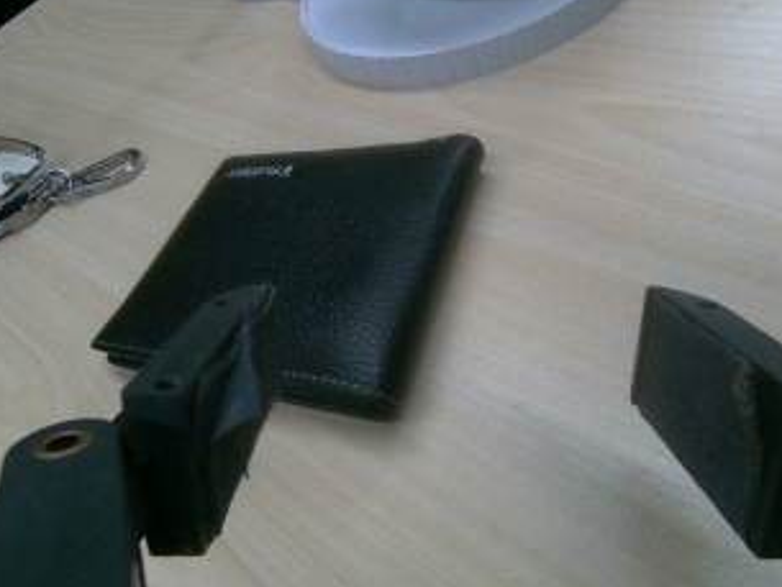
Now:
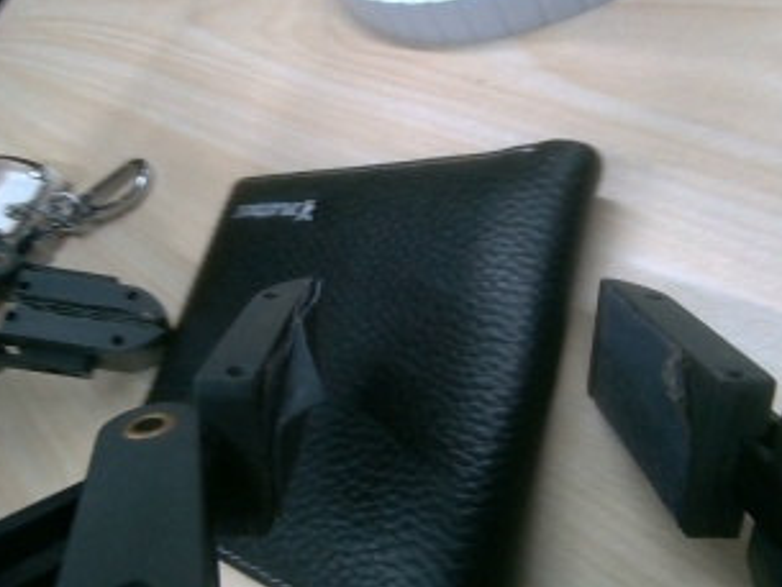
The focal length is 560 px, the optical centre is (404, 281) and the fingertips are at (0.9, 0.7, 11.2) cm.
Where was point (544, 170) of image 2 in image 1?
[447, 152]
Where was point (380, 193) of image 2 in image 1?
[337, 164]
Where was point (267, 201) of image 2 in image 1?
[256, 166]
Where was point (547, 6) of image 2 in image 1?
[457, 70]
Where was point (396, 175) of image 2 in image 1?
[348, 154]
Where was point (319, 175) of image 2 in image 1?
[292, 155]
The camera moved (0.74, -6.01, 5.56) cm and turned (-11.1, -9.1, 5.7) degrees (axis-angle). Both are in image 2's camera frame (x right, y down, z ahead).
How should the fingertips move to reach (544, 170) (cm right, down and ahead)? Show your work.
In image 1: (447, 152)
Lens distortion: small
With the camera's turn undone = (447, 152) rotated by (11.1, 9.1, -5.7) degrees = (524, 17)
Disparity in y = 17 - 170 = -153 px
Pixels from centre = 17 - 281 = -264 px
Depth = (focal length · move down - pixels from centre · move ahead) / disparity = (560 · (-6.01) - (-264) · 5.56) / (-153) = (-3365.6 - (-1467.84)) / (-153) = -1897.76 / (-153) = 12.4 cm
Right of the camera = (x - centre x) · depth / focal length = (544 - 404) · 12.4 / 560 = 3.1 cm
Down from the camera = (y - centre y) · depth / focal length = (170 - 281) · 12.4 / 560 = -2.5 cm
Offset = (right, down, depth) - fingertips = (3.1, -2.5, 12.4) - (0.9, 0.7, 11.2) = (2.2, -3.2, 1.2) cm
If I closed now, would that point be between the fingertips? no
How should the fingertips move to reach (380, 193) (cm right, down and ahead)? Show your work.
In image 1: (337, 164)
Lens distortion: small
With the camera's turn undone = (337, 164) rotated by (11.1, 9.1, -5.7) degrees = (408, 49)
Disparity in y = 49 - 193 = -144 px
Pixels from centre = 49 - 281 = -232 px
Depth = (focal length · move down - pixels from centre · move ahead) / disparity = (560 · (-6.01) - (-232) · 5.56) / (-144) = (-3365.6 - (-1289.92)) / (-144) = -2075.68 / (-144) = 14.4 cm
Right of the camera = (x - centre x) · depth / focal length = (380 - 404) · 14.4 / 560 = -0.6 cm
Down from the camera = (y - centre y) · depth / focal length = (193 - 281) · 14.4 / 560 = -2.3 cm
Offset = (right, down, depth) - fingertips = (-0.6, -2.3, 14.4) - (0.9, 0.7, 11.2) = (-1.5, -3.0, 3.2) cm
If I closed now, would that point be between the fingertips? no
